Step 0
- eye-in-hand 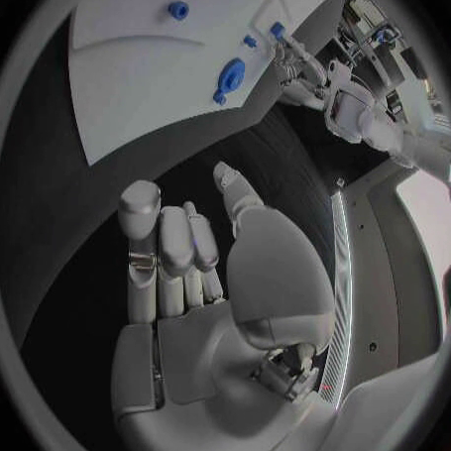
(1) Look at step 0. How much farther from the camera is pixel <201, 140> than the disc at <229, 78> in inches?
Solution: 6.6 inches
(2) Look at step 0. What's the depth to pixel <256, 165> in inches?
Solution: 42.4 inches
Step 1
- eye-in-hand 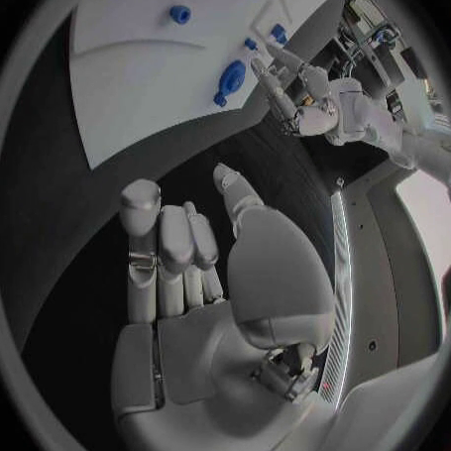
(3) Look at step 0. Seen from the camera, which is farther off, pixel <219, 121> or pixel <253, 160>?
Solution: pixel <253, 160>
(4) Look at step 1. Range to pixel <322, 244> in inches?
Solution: 52.8 inches
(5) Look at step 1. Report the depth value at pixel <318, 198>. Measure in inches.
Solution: 66.5 inches
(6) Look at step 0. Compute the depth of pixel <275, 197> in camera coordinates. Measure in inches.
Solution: 42.3 inches
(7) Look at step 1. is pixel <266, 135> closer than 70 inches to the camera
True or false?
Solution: true
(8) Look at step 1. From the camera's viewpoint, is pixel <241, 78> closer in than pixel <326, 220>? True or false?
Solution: true
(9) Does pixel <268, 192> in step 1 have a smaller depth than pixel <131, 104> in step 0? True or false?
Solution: false
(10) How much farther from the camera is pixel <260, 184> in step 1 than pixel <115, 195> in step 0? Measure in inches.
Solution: 32.6 inches
